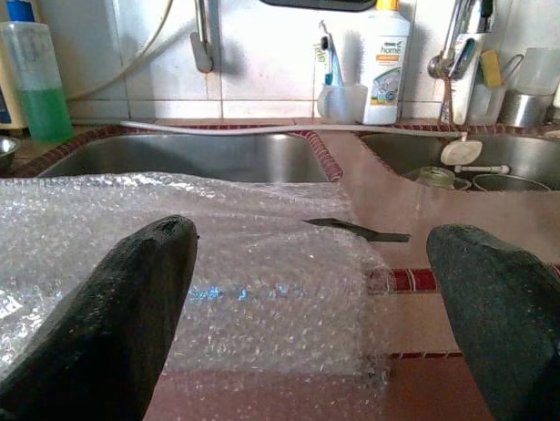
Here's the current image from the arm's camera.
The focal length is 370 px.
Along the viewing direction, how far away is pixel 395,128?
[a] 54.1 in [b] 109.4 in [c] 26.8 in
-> c
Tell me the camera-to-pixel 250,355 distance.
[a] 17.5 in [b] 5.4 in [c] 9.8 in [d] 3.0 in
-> c
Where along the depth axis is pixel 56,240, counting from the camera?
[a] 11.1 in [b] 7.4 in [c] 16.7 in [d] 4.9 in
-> a
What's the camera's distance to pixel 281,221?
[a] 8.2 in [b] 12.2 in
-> b
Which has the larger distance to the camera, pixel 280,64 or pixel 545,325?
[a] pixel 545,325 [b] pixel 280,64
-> b
